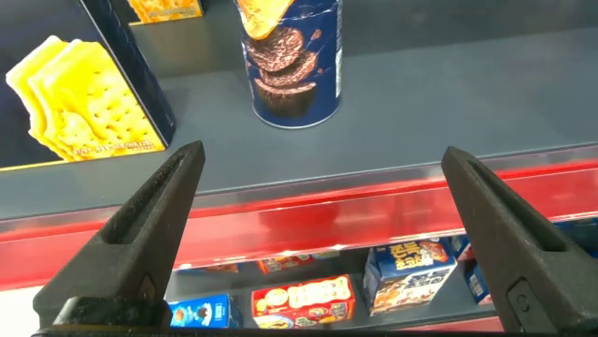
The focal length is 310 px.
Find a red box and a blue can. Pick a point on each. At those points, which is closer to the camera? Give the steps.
Red box: at (297, 305), depth ~ 44.6 cm
Blue can: at (291, 41), depth ~ 16.7 cm
Depths: 16.7 < 44.6
Closer: blue can
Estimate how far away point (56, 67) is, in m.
0.160
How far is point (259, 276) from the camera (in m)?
0.556
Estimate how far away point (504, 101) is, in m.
0.217
